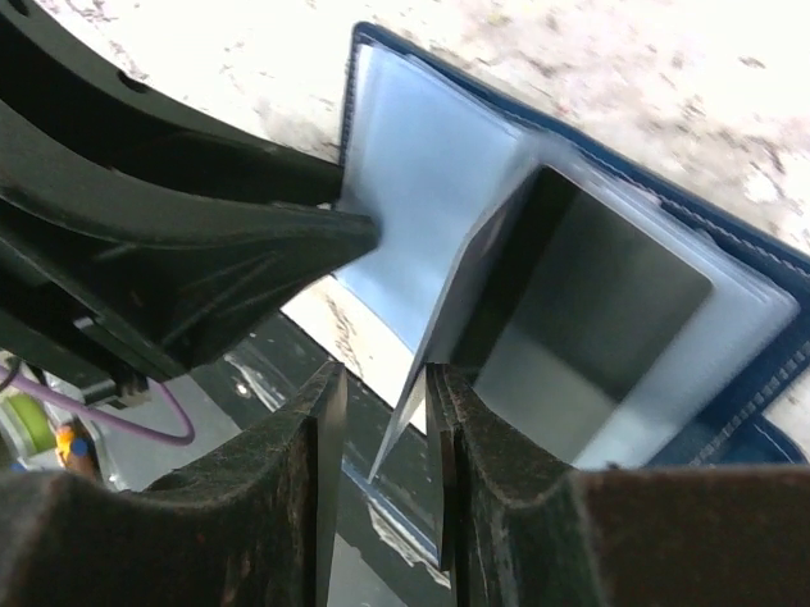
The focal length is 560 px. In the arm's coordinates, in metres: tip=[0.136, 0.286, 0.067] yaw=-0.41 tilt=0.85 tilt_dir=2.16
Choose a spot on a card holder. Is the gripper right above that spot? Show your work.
Card holder: pixel (795, 331)
Where the gripper would land: (501, 306)
Gap right in the picture ≈ 0.079 m
Gap up in the picture ≈ 0.020 m, after correcting for the viewing angle (in raw pixels, the point is below the landing spot)
Picture right, in the arm's axes = (cos(yaw), sin(yaw)) = (cos(-0.41), sin(-0.41)) = (0.917, -0.399)
Picture up, in the arm's axes = (-sin(yaw), cos(yaw)) = (0.399, 0.917)
Move = gap right · picture right + gap up · picture up = 0.079 · (0.917, -0.399) + 0.020 · (0.399, 0.917) = (0.080, -0.013) m
Goal = tip + move = (0.136, 0.286) + (0.080, -0.013) = (0.216, 0.273) m
Length of the move = √(0.080² + (-0.013)²) = 0.081 m
Lined up (within 0.02 m)? 0.081 ≥ 0.02, so no
